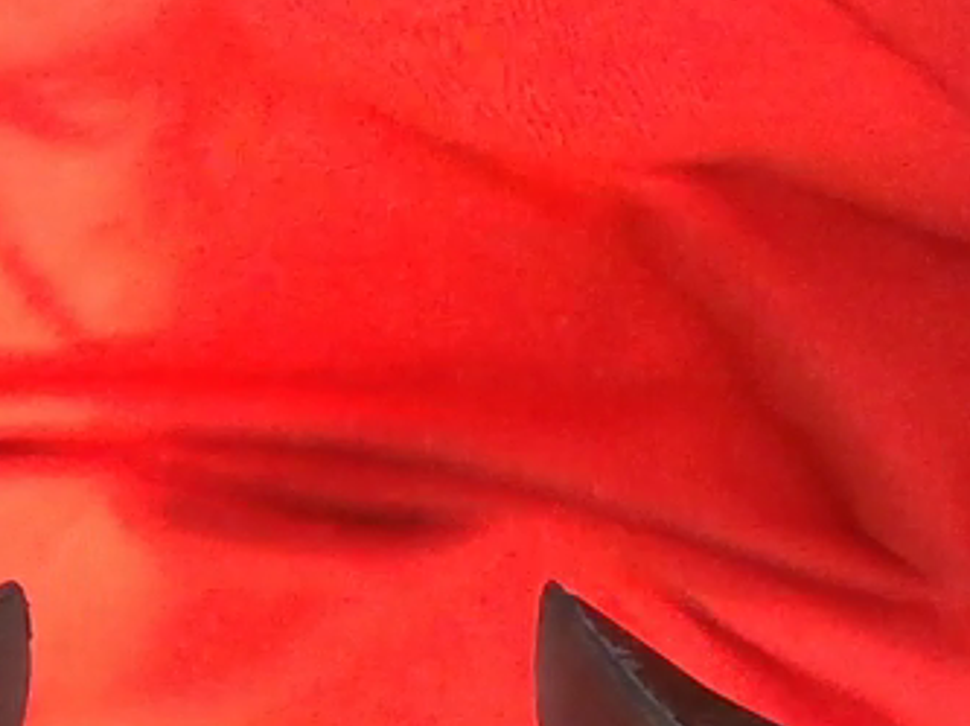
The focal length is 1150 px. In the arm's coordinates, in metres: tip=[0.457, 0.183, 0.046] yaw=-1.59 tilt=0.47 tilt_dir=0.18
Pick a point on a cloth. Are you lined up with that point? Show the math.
Cloth: pixel (284, 223)
Spot straight below the gripper: (301, 525)
Error right in the picture ≈ -0.002 m
Error up in the picture ≈ 0.045 m
Picture right, in the arm's axes = (cos(yaw), sin(yaw)) = (cos(-1.59), sin(-1.59)) = (-0.019, -1.000)
Picture up, in the arm's axes = (-sin(yaw), cos(yaw)) = (1.000, -0.019)
Move = error right * picture right + error up * picture up = -0.002 * (-0.019, -1.000) + 0.045 * (1.000, -0.019) = (0.045, 0.001) m
Target = tip + move = (0.457, 0.183) + (0.045, 0.001) = (0.502, 0.184) m
Length of the move = sqrt(0.045^2 + 0.001^2) = 0.045 m
Lined up (within 0.02 m)? 0.045 >= 0.02, so no
